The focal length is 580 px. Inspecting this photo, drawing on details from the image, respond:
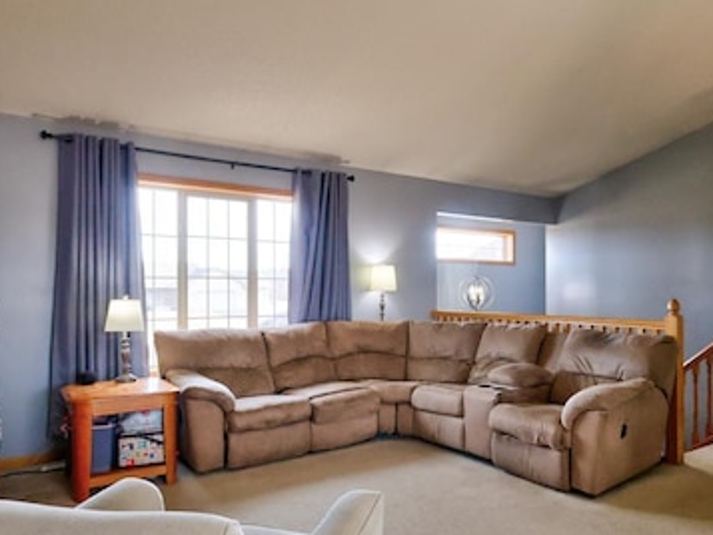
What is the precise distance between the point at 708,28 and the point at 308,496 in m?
4.22

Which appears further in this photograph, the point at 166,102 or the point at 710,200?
the point at 710,200

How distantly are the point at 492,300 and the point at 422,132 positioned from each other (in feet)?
9.58

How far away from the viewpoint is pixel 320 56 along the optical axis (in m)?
3.91

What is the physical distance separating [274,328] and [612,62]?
341cm

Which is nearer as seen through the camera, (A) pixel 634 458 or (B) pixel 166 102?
(A) pixel 634 458

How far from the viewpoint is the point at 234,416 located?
3863mm

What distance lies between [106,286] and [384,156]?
2.54m

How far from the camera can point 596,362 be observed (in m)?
3.81

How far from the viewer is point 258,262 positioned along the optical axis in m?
5.18

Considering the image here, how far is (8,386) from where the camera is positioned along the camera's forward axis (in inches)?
162

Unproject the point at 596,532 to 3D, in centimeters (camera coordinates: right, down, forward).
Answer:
(119, 131, 266)

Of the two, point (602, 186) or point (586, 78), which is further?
point (602, 186)

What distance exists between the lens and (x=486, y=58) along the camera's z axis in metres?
4.08

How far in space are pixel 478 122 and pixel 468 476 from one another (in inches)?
117

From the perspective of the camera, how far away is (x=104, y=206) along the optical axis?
432 cm

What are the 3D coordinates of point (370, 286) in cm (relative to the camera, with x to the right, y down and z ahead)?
(16, 18, 541)

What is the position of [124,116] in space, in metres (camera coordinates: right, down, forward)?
(-1.58, -1.05, 4.37)

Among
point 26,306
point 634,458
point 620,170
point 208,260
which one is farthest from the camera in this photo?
point 620,170

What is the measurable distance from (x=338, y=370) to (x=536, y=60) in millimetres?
2923

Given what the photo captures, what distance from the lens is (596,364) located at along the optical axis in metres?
3.80

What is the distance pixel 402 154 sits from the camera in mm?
5383

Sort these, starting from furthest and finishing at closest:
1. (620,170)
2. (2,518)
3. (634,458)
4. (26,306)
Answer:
(620,170) > (26,306) > (634,458) > (2,518)
